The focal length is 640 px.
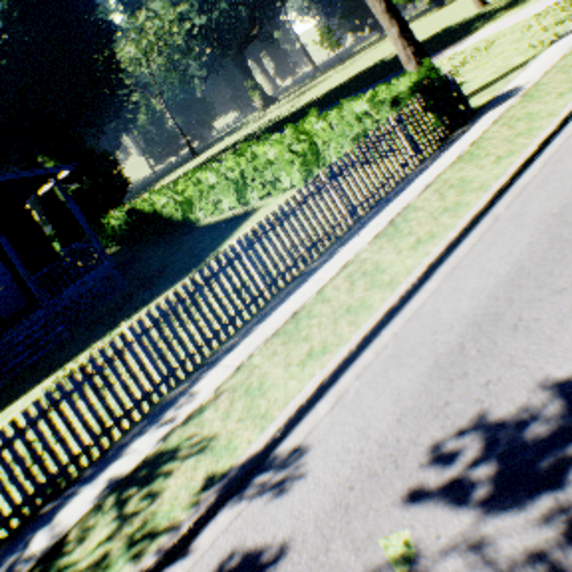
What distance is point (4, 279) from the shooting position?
2437cm

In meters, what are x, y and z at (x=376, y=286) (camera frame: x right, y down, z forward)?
(1.26, -0.07, 9.47)

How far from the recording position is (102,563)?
7249mm

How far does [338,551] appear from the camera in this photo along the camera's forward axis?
564 cm

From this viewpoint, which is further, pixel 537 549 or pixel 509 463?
pixel 509 463

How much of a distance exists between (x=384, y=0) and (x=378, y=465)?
1425 cm

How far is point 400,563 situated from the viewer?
5.19 m

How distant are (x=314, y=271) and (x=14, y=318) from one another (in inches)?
599

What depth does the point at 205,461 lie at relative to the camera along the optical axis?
787cm

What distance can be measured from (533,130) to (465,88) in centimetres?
827

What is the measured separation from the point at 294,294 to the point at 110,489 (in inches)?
166

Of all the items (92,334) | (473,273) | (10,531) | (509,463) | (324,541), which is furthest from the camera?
(92,334)

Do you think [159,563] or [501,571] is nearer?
[501,571]

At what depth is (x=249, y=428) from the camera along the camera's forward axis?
7975 millimetres

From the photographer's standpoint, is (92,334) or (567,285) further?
(92,334)

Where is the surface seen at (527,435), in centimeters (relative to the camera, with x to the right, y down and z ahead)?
(186, 109, 552)

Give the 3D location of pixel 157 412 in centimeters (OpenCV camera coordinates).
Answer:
(-196, 178, 1004)

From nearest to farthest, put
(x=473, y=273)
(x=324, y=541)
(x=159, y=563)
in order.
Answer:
(x=324, y=541)
(x=159, y=563)
(x=473, y=273)

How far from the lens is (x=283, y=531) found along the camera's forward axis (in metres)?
6.25

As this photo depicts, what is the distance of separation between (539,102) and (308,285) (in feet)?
20.9

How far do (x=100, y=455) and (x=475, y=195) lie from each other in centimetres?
697

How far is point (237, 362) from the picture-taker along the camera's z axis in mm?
9979

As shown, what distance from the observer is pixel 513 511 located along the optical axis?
5.00m
